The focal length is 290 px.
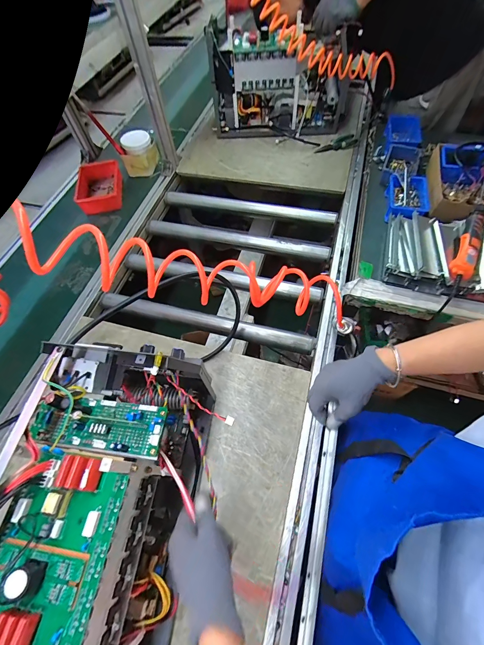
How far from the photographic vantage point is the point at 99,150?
1145 millimetres

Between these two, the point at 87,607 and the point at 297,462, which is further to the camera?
the point at 297,462

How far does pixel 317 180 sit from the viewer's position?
957 millimetres

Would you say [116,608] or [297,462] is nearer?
[116,608]

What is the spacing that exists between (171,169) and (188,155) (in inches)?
5.08

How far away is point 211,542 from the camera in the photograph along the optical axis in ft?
1.093

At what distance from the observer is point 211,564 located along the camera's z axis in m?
0.318

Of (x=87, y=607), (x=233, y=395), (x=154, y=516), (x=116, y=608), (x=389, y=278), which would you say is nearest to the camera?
(x=87, y=607)

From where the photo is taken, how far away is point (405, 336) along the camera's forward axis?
96.7 centimetres

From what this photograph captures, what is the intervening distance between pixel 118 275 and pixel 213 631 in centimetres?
80.5

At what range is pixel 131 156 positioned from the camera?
0.975 m

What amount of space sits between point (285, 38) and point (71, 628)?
4.677 ft

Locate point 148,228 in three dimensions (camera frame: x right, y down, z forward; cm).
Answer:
(-30.8, -30.8, 95.0)

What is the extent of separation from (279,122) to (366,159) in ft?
1.214

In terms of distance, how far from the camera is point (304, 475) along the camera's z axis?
1.817 ft

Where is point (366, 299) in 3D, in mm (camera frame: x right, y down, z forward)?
(305, -57, 705)

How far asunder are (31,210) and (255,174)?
0.782 meters

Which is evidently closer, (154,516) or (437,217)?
(154,516)

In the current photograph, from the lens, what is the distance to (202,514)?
0.356m

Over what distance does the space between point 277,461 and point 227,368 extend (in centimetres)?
21.9

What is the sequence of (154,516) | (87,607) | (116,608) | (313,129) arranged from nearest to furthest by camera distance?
(87,607) → (116,608) → (154,516) → (313,129)

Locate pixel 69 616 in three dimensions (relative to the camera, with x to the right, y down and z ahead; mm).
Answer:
(-170, 291, 285)

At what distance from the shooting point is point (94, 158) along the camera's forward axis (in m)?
1.124
